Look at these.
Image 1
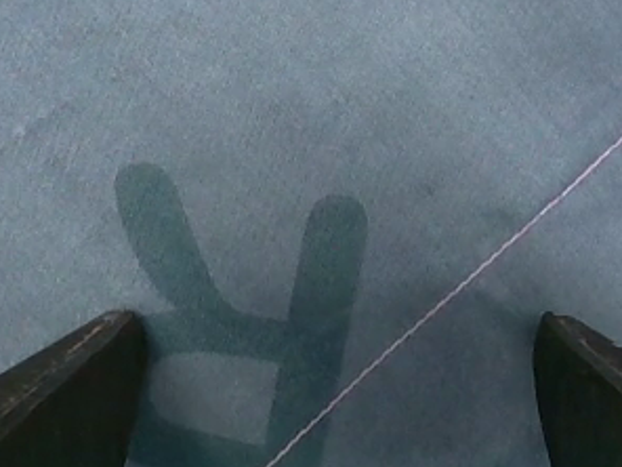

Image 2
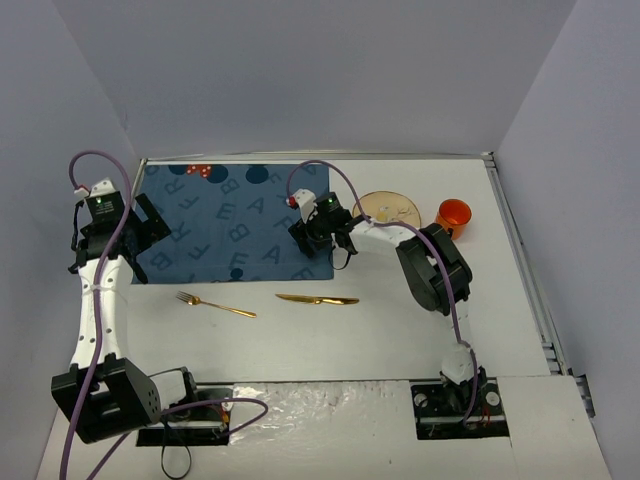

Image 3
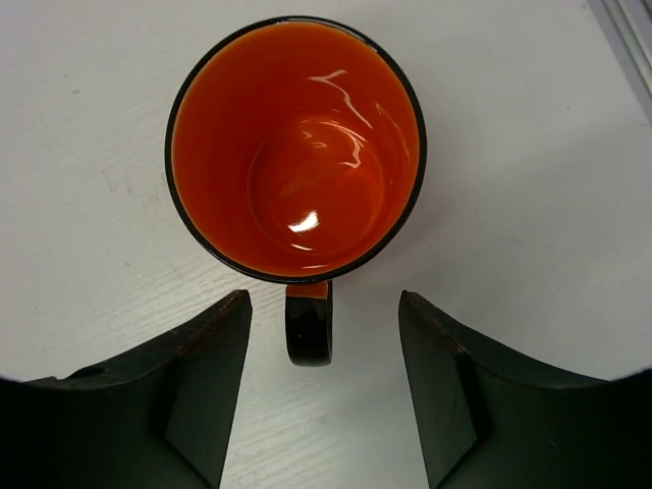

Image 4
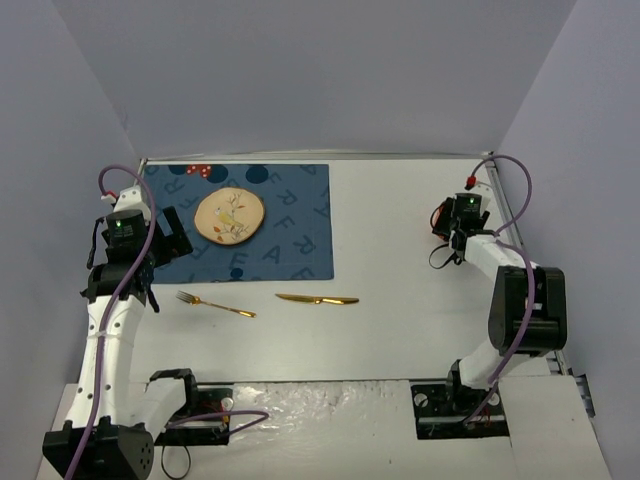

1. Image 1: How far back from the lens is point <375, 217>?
Maybe 0.150m.
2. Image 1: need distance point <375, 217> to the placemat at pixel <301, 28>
Estimated: 0.036m.
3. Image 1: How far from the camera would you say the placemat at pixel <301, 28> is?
0.148m, roughly.
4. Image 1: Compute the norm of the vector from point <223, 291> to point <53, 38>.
I get 0.054m.
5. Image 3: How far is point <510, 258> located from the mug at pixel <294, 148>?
The distance is about 0.128m.
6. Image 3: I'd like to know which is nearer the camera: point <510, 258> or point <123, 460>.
Point <123, 460>, by the look of it.
